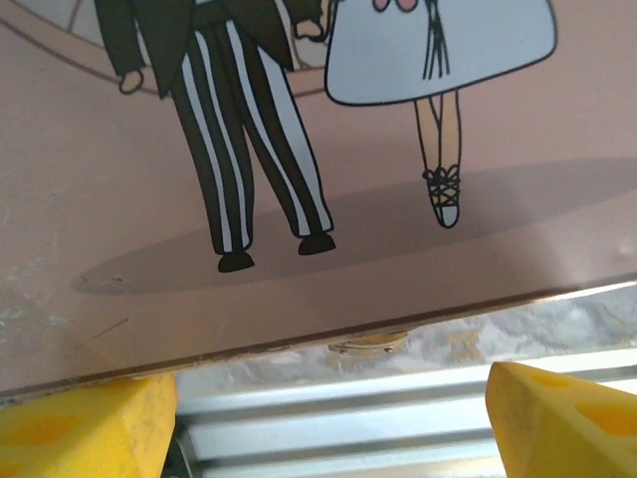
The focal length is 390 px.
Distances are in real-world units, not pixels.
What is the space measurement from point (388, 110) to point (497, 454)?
0.664 feet

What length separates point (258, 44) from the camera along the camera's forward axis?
62 millimetres

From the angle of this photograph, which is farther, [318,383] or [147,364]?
[318,383]

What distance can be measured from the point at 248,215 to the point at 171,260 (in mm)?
17

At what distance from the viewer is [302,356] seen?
175mm

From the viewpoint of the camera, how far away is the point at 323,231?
71 millimetres

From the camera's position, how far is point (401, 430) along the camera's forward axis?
0.189m

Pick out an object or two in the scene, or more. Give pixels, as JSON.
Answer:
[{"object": "padlock", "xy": [368, 344]}]

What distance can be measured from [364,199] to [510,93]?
3.0 centimetres

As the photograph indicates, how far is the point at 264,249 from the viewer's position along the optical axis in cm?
7.2

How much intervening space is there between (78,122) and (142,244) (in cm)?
2.3

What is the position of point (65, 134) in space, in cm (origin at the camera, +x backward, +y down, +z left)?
(-6.7, -1.8, 4.5)

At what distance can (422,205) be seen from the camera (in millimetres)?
70

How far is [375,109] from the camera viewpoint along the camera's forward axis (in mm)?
65

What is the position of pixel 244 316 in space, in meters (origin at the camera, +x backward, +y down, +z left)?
(-0.076, 0.015, 0.015)

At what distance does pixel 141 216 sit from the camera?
2.79 inches

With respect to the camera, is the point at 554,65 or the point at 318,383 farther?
the point at 318,383
